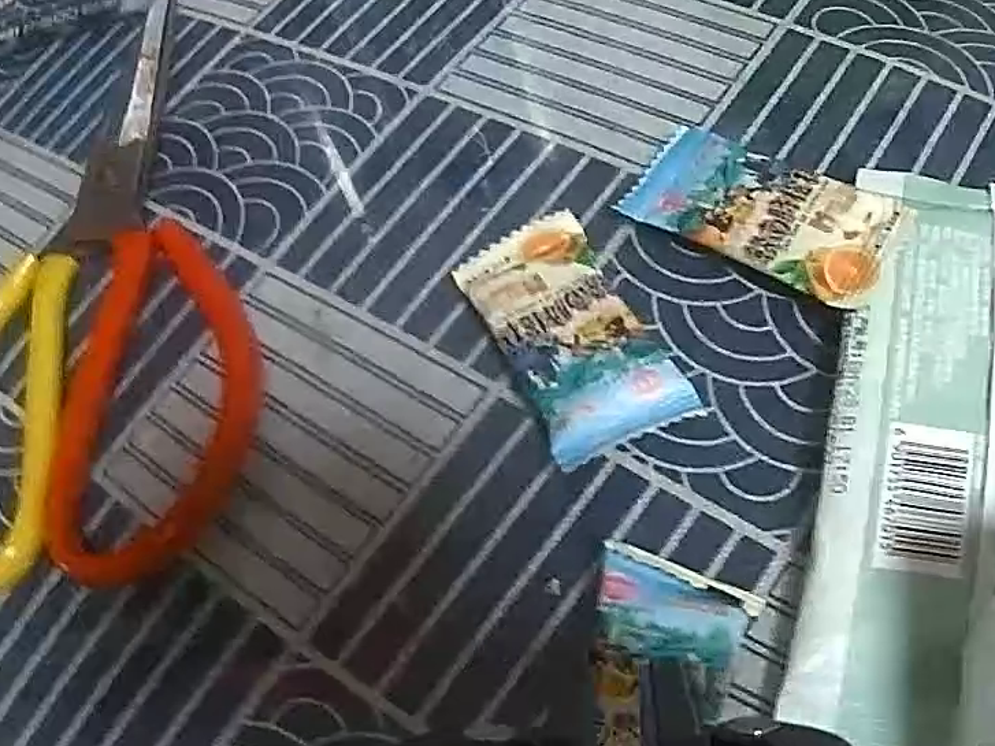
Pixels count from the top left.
Query: Please work out how wide the small blue packet seen at (589,364) is. Use meters.
Result: 0.029 m
Query: Give the depth of the small blue packet seen at (589,364) relative to the camera. Use meters.
Result: 0.218 m
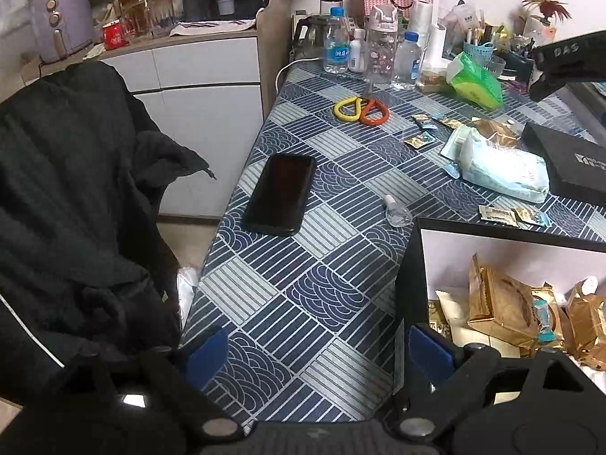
Query: Please work out how wide the phone seen at (277,206) is. Use meters.
Result: 0.079 m
Query: Give the depth of the black jacket relative to the camera. Use meters.
Result: 0.319 m
